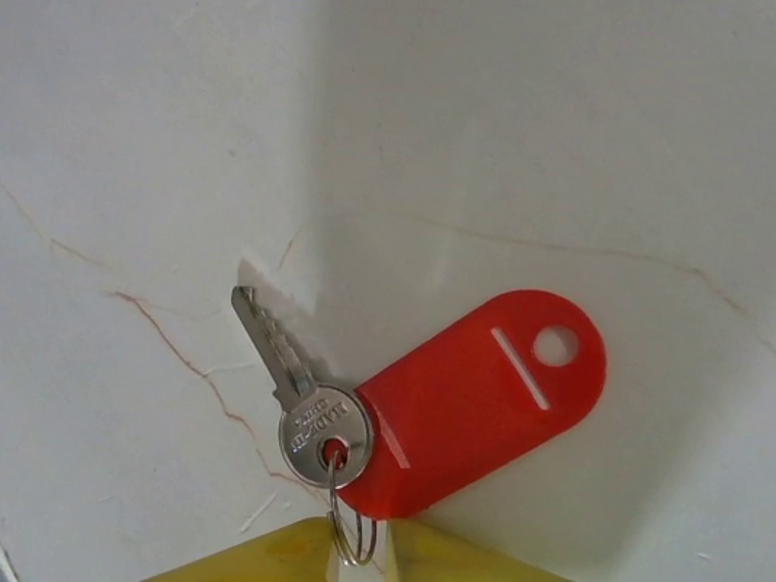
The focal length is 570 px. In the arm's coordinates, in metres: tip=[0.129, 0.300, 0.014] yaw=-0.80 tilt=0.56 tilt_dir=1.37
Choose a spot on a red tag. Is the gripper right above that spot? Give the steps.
Red tag: pixel (475, 406)
Spot straight below the gripper: (370, 537)
Error right in the picture ≈ 0.017 m
Error up in the picture ≈ 0.024 m
Picture right, in the arm's axes = (cos(yaw), sin(yaw)) = (cos(-0.80), sin(-0.80)) = (0.697, -0.717)
Picture up, in the arm's axes = (-sin(yaw), cos(yaw)) = (0.717, 0.697)
Move = error right · picture right + error up · picture up = 0.017 · (0.697, -0.717) + 0.024 · (0.717, 0.697) = (0.029, 0.005) m
Goal = tip + move = (0.129, 0.300) + (0.029, 0.005) = (0.158, 0.305) m
Length of the move = √(0.029² + 0.005²) = 0.029 m
Lined up (within 0.02 m)? 0.029 ≥ 0.02, so no
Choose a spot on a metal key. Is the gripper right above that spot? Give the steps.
Metal key: pixel (313, 422)
Spot straight below the gripper: (370, 537)
Error right in the picture ≈ -0.009 m
Error up in the picture ≈ 0.020 m
Picture right, in the arm's axes = (cos(yaw), sin(yaw)) = (cos(-0.80), sin(-0.80)) = (0.697, -0.717)
Picture up, in the arm's axes = (-sin(yaw), cos(yaw)) = (0.717, 0.697)
Move = error right · picture right + error up · picture up = -0.009 · (0.697, -0.717) + 0.020 · (0.717, 0.697) = (0.008, 0.020) m
Goal = tip + move = (0.129, 0.300) + (0.008, 0.020) = (0.137, 0.320) m
Length of the move = √(0.008² + 0.020²) = 0.022 m
Lined up (within 0.02 m)? 0.022 ≥ 0.02, so no
